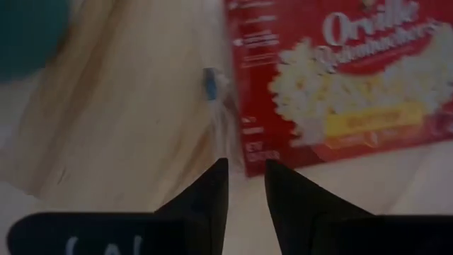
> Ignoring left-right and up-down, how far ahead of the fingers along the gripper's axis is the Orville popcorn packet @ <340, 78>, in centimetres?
3.5cm ahead.
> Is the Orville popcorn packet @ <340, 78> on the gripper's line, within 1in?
Nope
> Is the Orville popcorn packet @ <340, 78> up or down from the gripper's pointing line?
Go up.
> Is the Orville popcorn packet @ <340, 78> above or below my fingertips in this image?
In the image, the Orville popcorn packet @ <340, 78> is above the fingertips.
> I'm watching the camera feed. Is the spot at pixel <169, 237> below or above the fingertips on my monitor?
The spot at pixel <169, 237> appears below the fingertips in the picture.
